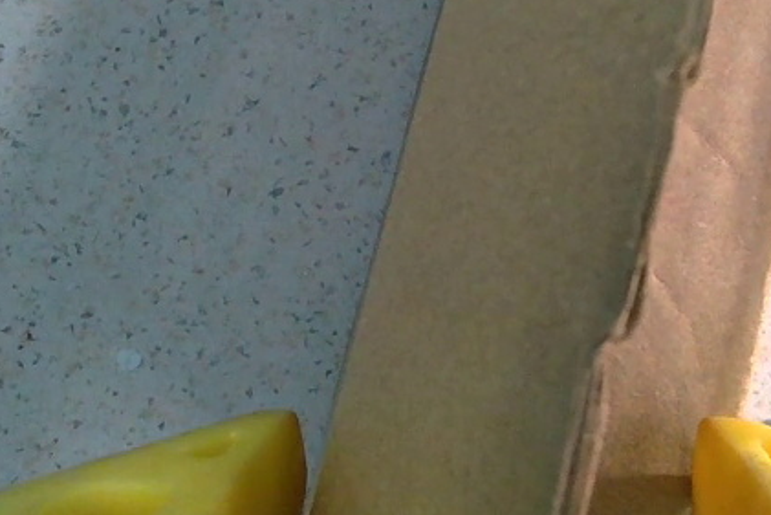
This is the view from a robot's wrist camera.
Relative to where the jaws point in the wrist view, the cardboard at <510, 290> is 23mm up.
